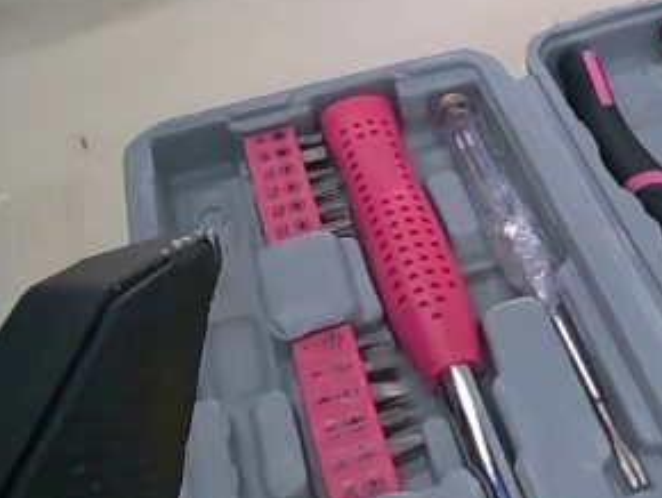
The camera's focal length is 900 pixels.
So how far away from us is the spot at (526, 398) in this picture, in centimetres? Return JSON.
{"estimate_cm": 21.1}
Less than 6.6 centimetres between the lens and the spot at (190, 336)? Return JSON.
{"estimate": false}
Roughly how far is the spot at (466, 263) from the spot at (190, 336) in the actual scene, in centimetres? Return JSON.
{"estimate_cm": 15.6}
